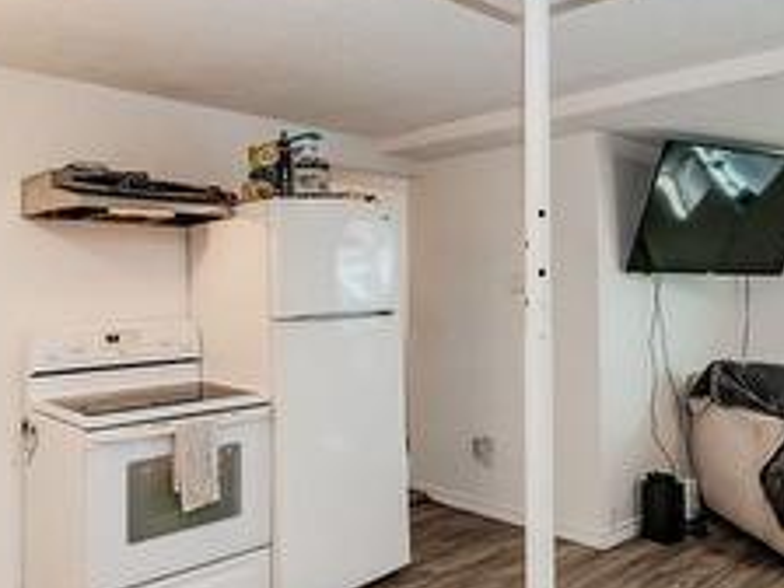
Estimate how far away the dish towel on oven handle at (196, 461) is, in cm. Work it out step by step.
Opposite edges: (195, 420), (197, 510)
Real size: about 33.7 cm
Size in pixels = sqrt((197 - 195)^2 + (510 - 420)^2) = 90 px
Focal length: about 740 px
Depth = focal length * real size / size in pixels = 740 * 33.7 / 90 = 277.1 cm
